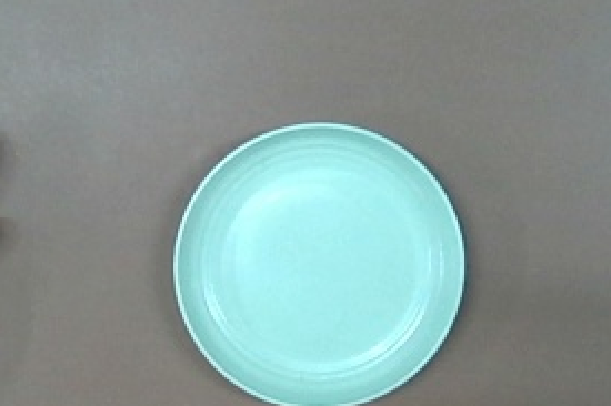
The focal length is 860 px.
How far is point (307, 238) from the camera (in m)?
0.612
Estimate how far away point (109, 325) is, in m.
0.641
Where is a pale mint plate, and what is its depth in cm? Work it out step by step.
Location: (318, 260)
Edges: (174, 266), (463, 266)
Size in the image = 463 - 174 = 289 px
Real size ≈ 19.9 cm
Distance from the camera = focal length × real size / size in the image = 860 × 19.9 / 289 = 59.2 cm
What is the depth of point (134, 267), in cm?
63.1
